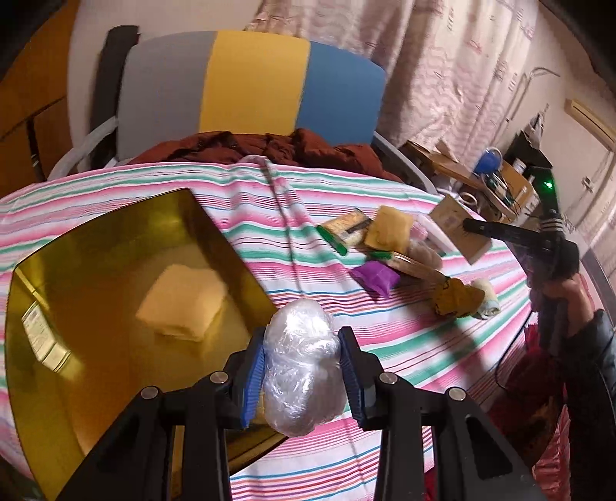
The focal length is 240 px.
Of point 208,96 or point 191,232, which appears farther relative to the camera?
point 208,96

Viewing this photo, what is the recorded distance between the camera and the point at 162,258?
0.793 feet

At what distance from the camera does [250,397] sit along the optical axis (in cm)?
7.2

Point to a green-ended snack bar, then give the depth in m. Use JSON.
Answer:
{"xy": [344, 227], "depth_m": 0.336}

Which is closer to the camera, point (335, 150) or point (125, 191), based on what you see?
point (125, 191)

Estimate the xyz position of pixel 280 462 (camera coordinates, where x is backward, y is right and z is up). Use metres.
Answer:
(-0.144, -0.018, -0.156)

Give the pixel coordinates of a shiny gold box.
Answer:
(88, 327)

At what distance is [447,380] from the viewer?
226 mm

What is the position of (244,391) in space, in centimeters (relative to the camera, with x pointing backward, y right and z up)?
(-7.0, -1.9, -4.1)

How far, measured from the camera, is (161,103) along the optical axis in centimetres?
61.7

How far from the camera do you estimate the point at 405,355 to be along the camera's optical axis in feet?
0.781

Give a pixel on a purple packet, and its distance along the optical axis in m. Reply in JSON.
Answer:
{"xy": [375, 277], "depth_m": 0.278}

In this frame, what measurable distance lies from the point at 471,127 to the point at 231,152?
4.854 feet

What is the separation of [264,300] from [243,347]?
54mm

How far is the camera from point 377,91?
2.617 feet

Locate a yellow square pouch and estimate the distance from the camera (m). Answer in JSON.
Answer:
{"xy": [389, 231], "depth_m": 0.317}

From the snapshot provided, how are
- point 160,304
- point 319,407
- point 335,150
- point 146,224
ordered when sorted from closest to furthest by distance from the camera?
point 319,407, point 160,304, point 146,224, point 335,150

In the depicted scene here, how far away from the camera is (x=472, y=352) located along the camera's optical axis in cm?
26.4

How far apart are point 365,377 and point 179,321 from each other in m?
0.153

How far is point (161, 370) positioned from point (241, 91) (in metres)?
0.915

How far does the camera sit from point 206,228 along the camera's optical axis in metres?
0.239

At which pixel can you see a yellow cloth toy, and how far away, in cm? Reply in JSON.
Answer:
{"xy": [456, 296], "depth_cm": 27.0}
